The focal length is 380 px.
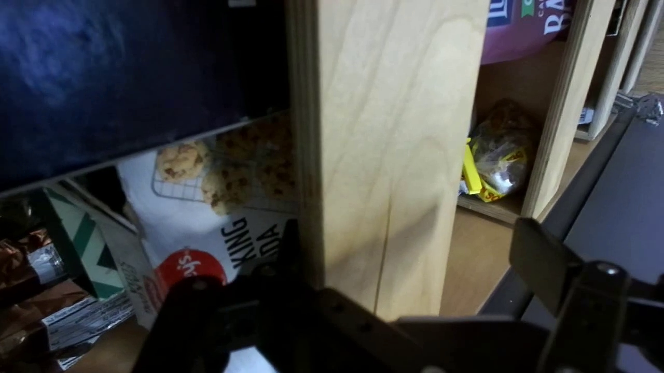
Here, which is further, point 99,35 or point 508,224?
point 508,224

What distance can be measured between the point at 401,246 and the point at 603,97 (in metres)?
0.604

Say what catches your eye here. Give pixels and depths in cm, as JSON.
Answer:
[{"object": "white packet", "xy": [195, 223], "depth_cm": 15.5}, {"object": "box", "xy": [86, 244], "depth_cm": 17.2}]

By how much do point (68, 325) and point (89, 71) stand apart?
227mm

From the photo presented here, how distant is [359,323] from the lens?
0.084 m

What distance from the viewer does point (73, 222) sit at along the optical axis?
6.64 inches

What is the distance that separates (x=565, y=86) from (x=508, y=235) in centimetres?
15.4

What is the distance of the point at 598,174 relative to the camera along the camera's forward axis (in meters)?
0.541

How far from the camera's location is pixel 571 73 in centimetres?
32.3

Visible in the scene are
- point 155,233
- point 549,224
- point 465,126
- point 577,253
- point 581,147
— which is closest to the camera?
point 155,233

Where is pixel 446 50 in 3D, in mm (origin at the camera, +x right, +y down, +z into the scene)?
(41, -51, 142)

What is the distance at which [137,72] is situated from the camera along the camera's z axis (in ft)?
0.311

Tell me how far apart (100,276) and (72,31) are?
130mm

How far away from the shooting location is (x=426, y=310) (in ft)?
0.708

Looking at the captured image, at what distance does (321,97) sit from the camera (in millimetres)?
99

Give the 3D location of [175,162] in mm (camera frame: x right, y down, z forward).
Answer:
(-60, -9, 143)

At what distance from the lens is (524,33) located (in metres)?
0.302

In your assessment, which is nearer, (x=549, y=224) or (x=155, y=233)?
(x=155, y=233)
